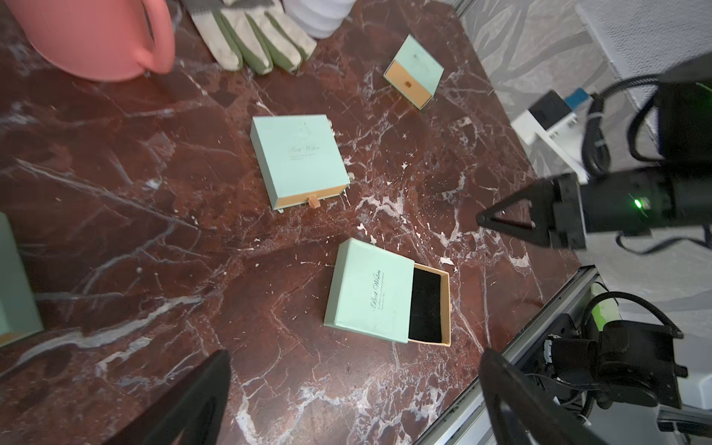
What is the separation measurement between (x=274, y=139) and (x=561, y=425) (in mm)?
292

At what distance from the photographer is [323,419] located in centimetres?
25.2

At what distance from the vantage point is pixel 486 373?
9.0cm

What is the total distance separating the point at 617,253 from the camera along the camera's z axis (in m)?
0.567

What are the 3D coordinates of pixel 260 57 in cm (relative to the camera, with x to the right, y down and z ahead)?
(-12.2, -20.1, 32.6)

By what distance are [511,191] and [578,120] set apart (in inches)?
12.64

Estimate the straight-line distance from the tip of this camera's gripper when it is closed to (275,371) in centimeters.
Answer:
19.1

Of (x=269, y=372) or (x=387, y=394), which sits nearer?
(x=269, y=372)

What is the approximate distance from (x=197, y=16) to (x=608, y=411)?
883mm

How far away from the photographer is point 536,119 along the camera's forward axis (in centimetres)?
26.2

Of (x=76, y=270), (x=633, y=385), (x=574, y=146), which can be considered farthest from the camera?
(x=633, y=385)

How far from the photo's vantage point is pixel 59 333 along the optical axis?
0.190 m

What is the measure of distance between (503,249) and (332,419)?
1.293 ft

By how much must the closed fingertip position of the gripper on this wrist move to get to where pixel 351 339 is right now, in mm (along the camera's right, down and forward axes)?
(-3, 78, 195)

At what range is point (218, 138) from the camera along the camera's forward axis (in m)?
0.288

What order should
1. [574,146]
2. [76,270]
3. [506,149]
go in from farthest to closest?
[506,149] → [574,146] → [76,270]

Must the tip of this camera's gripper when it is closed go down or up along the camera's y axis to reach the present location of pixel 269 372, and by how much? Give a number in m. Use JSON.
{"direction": "down", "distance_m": 0.087}

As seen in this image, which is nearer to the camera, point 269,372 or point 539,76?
point 269,372

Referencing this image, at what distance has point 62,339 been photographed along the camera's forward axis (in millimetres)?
189

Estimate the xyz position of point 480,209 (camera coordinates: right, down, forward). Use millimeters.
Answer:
(237, -21, 469)

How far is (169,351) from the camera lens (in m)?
0.215

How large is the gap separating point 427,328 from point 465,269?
0.139m

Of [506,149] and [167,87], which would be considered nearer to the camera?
[167,87]

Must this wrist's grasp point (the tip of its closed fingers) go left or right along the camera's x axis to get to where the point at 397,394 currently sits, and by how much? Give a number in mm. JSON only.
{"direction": "right", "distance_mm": 51}

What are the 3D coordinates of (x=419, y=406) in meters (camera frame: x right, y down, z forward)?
(0.079, 0.210, 0.302)

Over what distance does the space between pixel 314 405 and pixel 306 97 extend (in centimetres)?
36.2

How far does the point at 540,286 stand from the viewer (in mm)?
485
